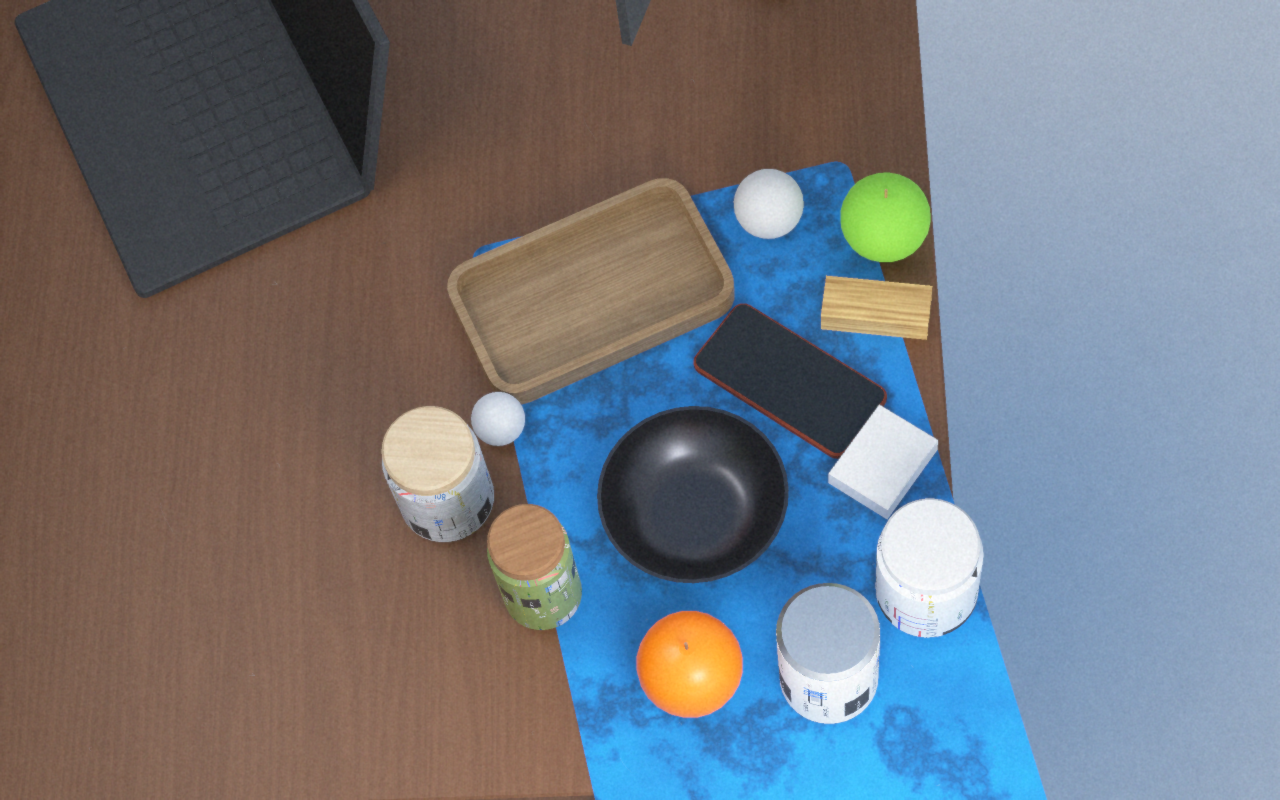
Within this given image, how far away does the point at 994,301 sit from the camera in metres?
2.745

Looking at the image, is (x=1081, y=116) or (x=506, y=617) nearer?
(x=506, y=617)

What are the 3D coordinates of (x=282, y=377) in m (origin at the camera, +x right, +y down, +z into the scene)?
(-0.291, -0.018, 1.946)

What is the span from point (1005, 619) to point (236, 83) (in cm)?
104.4

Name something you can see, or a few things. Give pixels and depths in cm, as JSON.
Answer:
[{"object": "phone", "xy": [789, 379], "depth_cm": 190.0}, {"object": "tray", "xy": [591, 290], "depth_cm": 195.3}]

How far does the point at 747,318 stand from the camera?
75.80 inches

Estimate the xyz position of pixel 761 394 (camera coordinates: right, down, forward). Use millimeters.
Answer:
(96, -4, 1896)

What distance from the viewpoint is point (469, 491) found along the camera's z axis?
1.809 metres

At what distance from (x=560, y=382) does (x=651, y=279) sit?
119 millimetres

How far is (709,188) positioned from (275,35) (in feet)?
1.339

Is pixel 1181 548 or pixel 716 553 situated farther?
pixel 1181 548

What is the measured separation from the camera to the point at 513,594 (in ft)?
5.798

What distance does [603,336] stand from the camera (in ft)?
6.347

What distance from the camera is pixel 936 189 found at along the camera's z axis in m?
2.813

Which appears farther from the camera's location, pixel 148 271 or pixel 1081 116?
pixel 1081 116

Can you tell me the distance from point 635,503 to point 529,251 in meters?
0.244

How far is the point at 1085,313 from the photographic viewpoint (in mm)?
2730

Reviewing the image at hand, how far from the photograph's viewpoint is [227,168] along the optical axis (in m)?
2.019
